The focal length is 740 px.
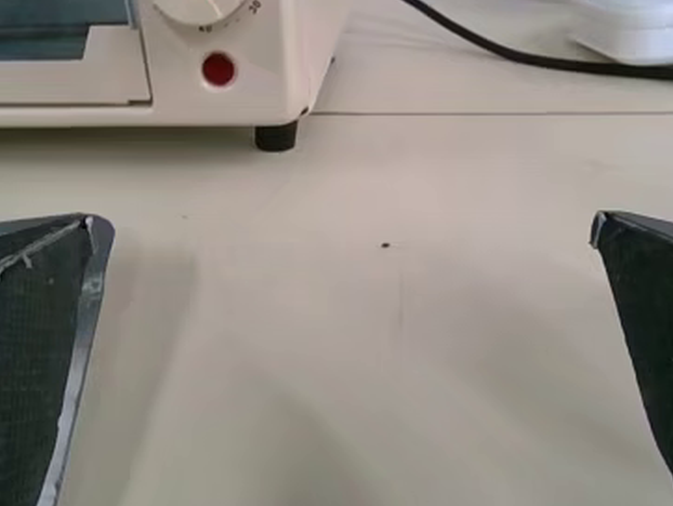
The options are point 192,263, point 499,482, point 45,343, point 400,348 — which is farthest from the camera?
point 192,263

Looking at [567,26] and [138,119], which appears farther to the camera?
[567,26]

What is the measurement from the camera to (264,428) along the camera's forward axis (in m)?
0.176

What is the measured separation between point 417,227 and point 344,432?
10.2 cm

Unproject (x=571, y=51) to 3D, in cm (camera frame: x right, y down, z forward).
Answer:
(12.9, -11.2, 40.6)

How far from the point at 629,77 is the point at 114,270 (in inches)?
10.86

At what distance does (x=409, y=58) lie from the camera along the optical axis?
0.415 meters

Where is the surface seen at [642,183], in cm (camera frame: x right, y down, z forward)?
(11.2, -2.6, 27.4)

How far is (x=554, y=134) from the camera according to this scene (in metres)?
0.317

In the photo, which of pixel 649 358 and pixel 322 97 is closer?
pixel 649 358

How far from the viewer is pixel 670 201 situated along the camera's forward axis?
0.259m

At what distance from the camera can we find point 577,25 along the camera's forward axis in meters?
0.408

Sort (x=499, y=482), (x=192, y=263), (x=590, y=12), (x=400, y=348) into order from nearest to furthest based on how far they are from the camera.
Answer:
(x=499, y=482) → (x=400, y=348) → (x=192, y=263) → (x=590, y=12)

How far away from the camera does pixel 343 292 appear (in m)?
0.223

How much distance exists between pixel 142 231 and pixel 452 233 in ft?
0.369

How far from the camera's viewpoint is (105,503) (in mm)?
157

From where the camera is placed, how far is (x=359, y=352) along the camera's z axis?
0.198 meters

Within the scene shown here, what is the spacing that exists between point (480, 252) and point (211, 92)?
120 mm

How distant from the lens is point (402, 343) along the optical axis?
200mm

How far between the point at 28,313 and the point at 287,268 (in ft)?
0.531

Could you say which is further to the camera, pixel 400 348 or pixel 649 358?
pixel 400 348

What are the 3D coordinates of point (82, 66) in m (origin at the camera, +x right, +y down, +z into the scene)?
(-0.098, -0.072, 0.276)

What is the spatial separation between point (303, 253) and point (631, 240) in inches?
6.28
